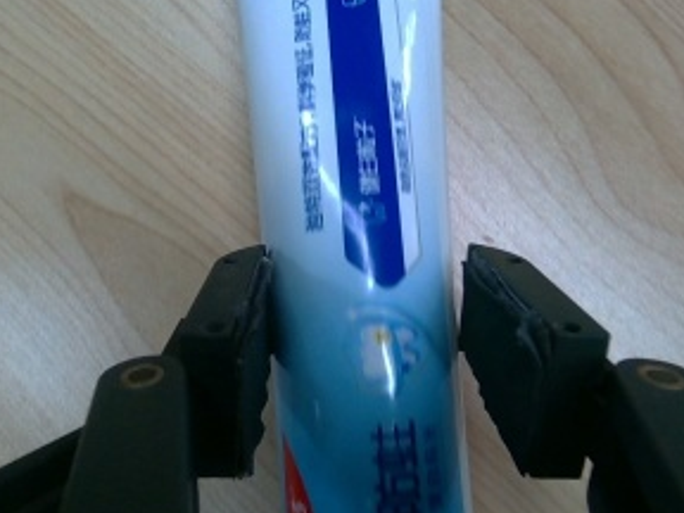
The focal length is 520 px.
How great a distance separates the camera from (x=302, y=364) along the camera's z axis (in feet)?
0.290

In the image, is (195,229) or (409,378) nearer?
(409,378)

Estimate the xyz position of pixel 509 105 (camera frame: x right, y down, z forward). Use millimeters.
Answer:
(42, -38, 131)

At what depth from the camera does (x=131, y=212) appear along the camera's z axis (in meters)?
0.132

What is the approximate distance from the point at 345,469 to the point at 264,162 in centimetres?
5.5

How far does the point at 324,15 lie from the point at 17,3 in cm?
10.3

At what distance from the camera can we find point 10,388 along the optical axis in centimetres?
12.9

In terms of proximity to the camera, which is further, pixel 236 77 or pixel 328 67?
pixel 236 77

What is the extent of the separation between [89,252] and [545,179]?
0.385ft

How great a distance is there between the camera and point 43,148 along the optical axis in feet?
0.439

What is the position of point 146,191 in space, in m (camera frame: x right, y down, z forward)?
(-0.051, -0.017, 0.132)

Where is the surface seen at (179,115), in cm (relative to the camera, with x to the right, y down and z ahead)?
(-4.3, -3.7, 13.3)

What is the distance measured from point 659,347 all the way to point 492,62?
80mm

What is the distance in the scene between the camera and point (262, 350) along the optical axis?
85 mm

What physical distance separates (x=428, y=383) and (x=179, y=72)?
0.102 m

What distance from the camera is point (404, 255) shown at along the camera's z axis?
87mm

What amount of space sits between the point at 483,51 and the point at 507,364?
0.086 meters

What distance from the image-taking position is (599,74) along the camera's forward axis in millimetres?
130

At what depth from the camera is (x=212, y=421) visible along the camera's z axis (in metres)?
0.072

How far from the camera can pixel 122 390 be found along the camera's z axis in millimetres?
63

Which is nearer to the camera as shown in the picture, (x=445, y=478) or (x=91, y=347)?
(x=445, y=478)
